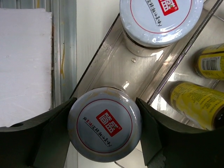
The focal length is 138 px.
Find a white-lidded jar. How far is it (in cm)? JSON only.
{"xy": [104, 128], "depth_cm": 10.3}
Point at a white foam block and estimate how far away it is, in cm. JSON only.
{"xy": [24, 63], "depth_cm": 21.6}
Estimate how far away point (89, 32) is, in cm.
20.3
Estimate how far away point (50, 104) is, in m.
0.219
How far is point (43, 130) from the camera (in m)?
0.077
